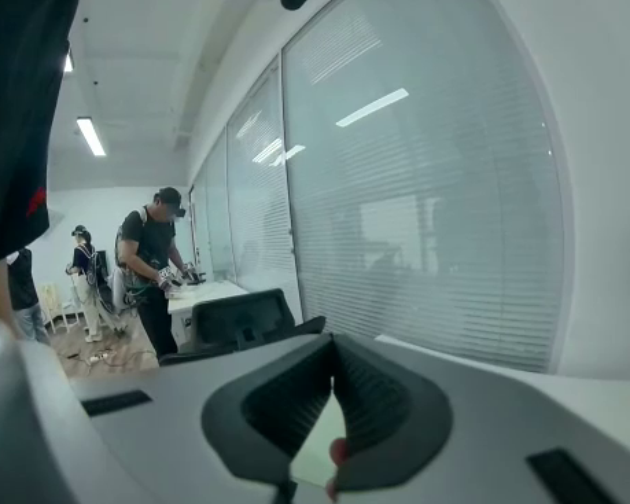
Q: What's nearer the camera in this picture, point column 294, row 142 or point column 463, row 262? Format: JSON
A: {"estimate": "point column 463, row 262"}
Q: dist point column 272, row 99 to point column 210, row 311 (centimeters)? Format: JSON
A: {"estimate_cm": 124.9}
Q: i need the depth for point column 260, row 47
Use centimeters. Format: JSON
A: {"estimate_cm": 117.8}
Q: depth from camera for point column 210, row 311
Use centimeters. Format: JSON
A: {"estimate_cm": 58.8}
